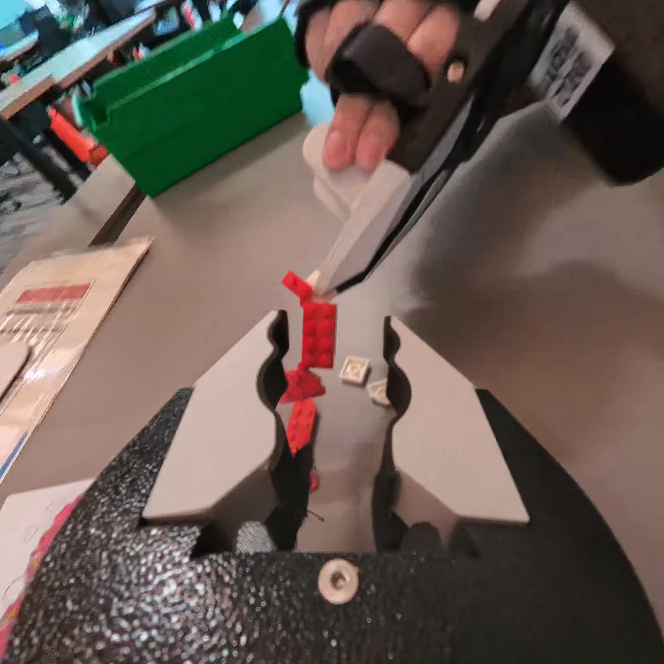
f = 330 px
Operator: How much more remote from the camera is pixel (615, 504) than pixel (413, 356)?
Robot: 3.6 cm
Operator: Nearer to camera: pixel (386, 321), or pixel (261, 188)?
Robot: Pixel (386, 321)
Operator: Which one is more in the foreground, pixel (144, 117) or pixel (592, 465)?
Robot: Pixel (592, 465)
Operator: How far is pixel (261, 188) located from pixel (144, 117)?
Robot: 16.8 cm
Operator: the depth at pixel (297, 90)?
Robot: 49.4 cm
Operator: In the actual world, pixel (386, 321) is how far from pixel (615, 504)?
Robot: 13.3 cm
